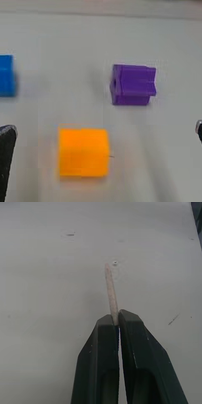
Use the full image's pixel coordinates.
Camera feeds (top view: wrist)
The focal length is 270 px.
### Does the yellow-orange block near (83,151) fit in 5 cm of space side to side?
yes

